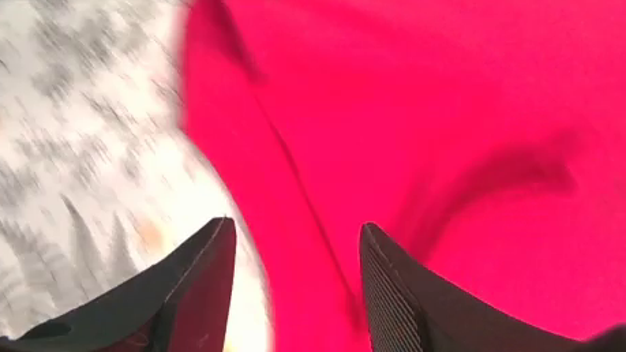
Prompt: The distance from the gripper fingertips to the pink cloth seen at (540, 133) is what? I need it in millimeters. Roughly is fine. Leave out the unit.
Response: 224

